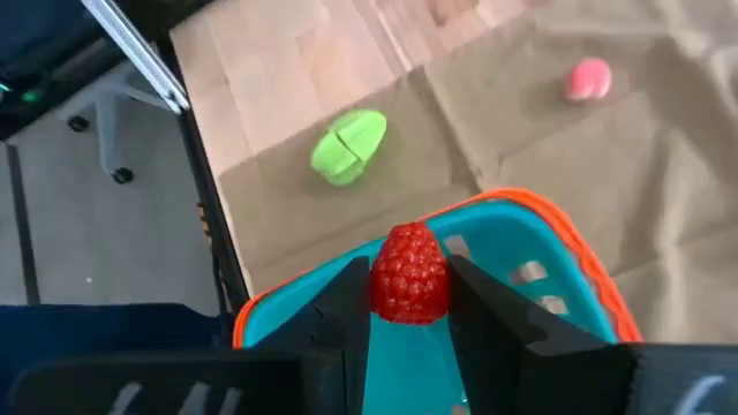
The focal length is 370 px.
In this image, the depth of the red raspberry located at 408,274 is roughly 0.098 m.
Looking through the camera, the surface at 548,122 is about 0.310 m away.
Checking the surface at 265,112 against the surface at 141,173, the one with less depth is the surface at 265,112.
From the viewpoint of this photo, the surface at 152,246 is 1.417 m away.
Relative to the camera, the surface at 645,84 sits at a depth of 0.292 m.
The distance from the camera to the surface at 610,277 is 0.279 m.
